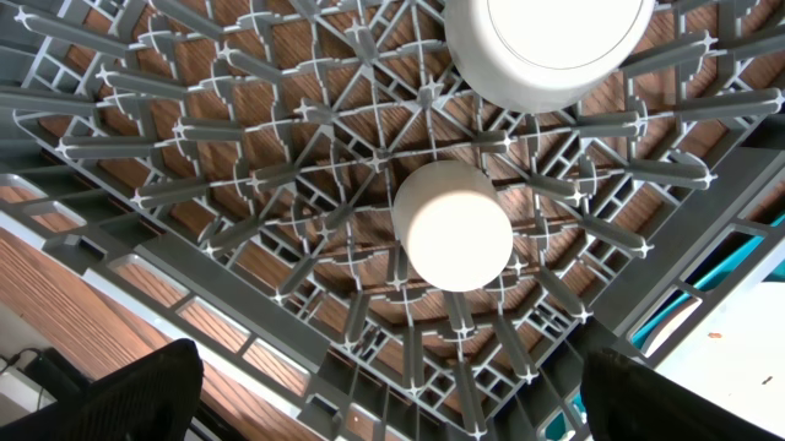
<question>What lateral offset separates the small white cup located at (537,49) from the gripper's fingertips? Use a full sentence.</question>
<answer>For the fingers to line up with the small white cup located at (537,49), the hand should shift 78 mm to the right.</answer>
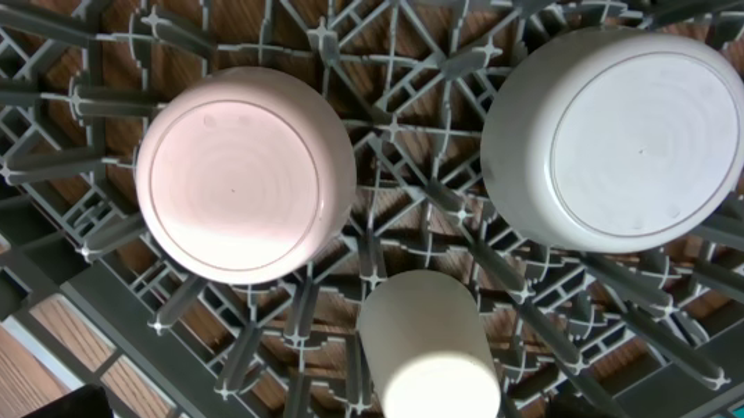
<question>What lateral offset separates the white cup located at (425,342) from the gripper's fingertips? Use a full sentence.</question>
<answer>For the fingers to line up with the white cup located at (425,342), the hand should shift 47 mm to the right.</answer>
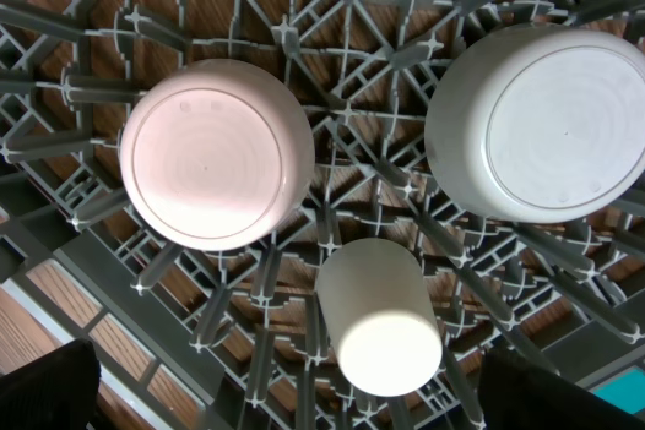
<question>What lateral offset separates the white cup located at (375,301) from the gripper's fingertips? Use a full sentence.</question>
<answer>For the fingers to line up with the white cup located at (375,301), the hand should shift 47 mm to the right.</answer>
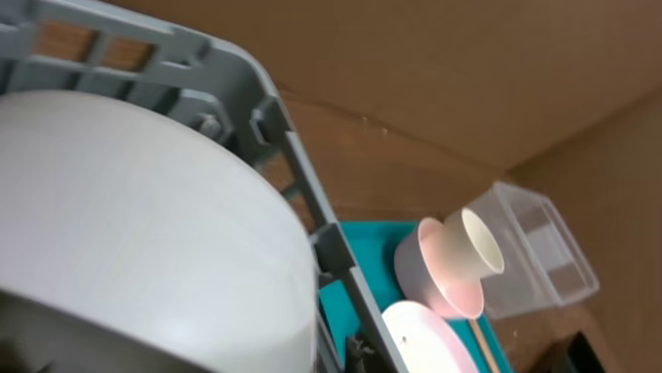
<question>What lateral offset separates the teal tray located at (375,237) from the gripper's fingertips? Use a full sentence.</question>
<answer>For the fingers to line up with the teal tray located at (375,237), the hand should shift 73 mm to the right.</answer>
